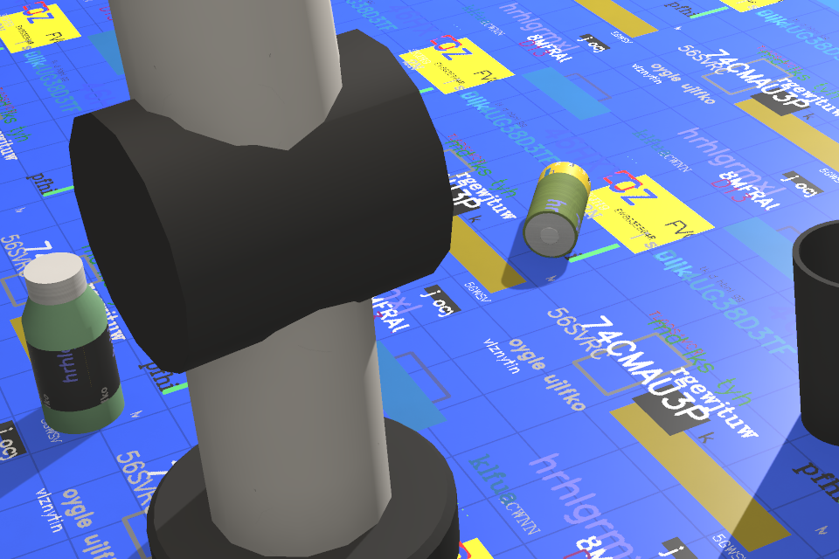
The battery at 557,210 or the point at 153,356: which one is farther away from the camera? the battery at 557,210
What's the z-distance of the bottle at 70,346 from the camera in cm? 83.6cm
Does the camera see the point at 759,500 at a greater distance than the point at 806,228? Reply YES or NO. NO
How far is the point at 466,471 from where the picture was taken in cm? 81.8cm
